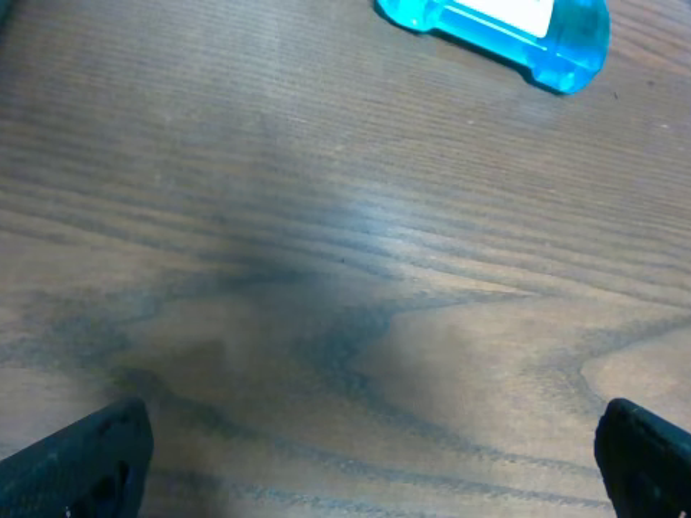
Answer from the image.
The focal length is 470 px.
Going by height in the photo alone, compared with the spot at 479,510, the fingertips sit higher.
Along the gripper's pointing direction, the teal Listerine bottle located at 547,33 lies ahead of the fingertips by 20.8 cm.
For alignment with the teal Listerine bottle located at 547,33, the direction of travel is right.
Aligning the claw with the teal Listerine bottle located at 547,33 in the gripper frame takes 9.6 cm right and 7.2 cm up.
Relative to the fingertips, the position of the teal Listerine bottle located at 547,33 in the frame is higher.
